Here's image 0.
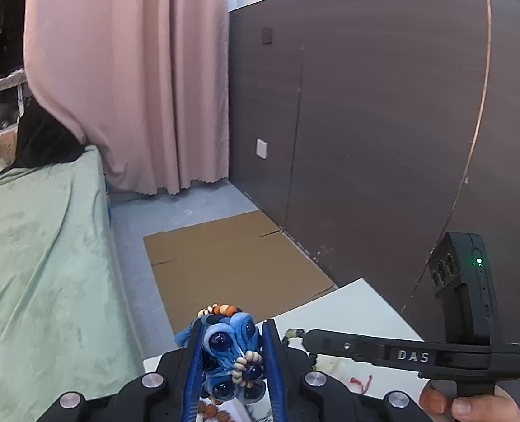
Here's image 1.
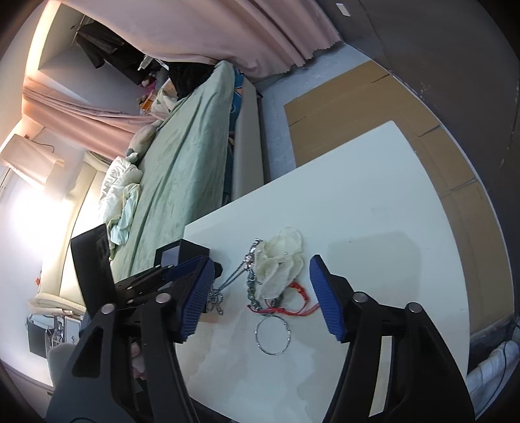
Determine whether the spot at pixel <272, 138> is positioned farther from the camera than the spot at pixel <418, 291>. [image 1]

yep

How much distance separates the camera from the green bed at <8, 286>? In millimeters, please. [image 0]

approximately 425 mm

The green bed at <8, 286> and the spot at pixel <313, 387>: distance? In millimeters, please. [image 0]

approximately 698 mm

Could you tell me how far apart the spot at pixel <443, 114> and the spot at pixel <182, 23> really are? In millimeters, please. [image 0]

approximately 1315 mm

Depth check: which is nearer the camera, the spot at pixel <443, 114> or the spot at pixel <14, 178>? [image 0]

the spot at pixel <443, 114>

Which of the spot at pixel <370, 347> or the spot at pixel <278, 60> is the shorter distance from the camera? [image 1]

the spot at pixel <370, 347>

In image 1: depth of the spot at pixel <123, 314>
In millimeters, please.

approximately 64 mm

